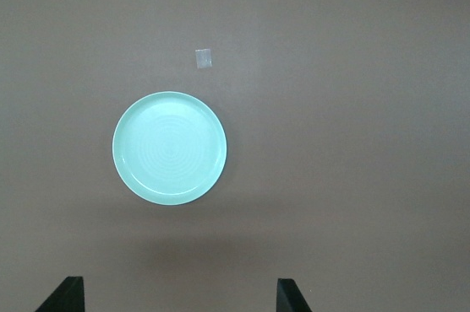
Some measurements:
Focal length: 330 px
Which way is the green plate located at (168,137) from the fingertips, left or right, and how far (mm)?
left by 45
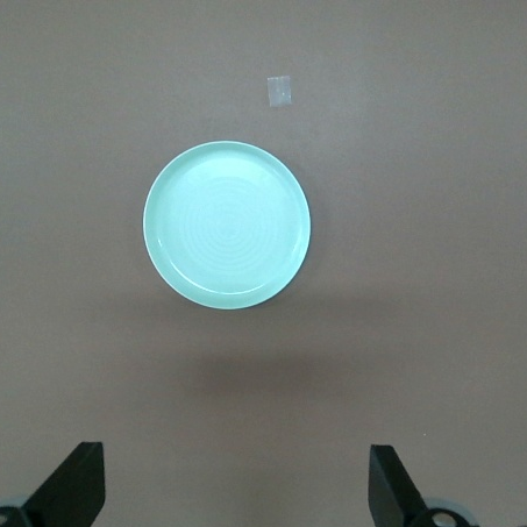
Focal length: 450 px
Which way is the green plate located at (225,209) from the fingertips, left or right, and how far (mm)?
left by 37
